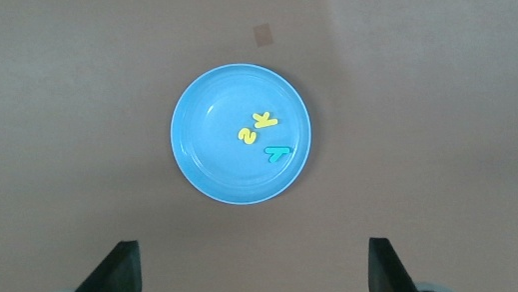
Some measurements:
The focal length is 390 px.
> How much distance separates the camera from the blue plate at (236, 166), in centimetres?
About 56.2 cm from the camera.
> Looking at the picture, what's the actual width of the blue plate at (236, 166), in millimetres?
Maybe 196 mm.
